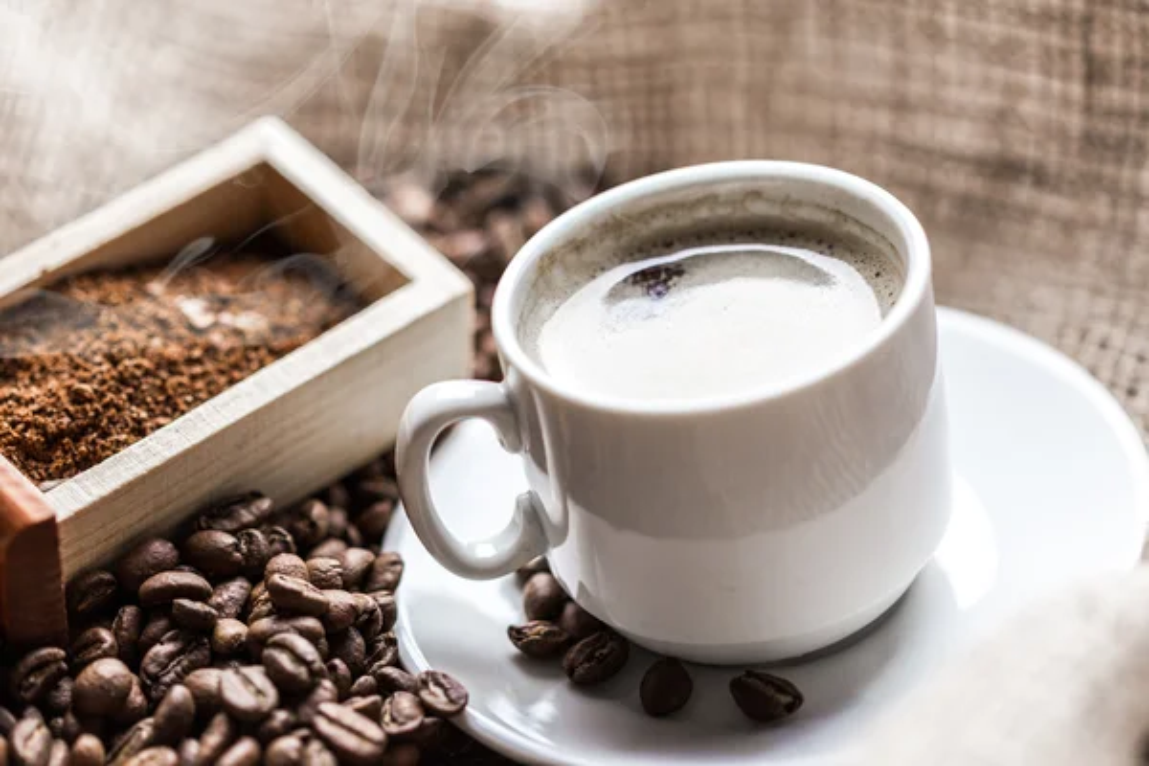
The cup rim seen at (678, 182), the coffee bean on saucer seen at (765, 696): bigger? The cup rim
Looking at the picture, what's the actual width of the white coffee cup? Use millimeters. 79 mm
How far is the roasted coffee bean seen at (236, 514) to the white coffee cup seen at (717, 464)? Use millimeters. 95 mm
Tell me the width of the coffee bean on saucer seen at (765, 696) in the real world. Use millimeters. 7 mm
How long is the roasted coffee bean seen at (236, 514)? Use millimeters. 13 mm
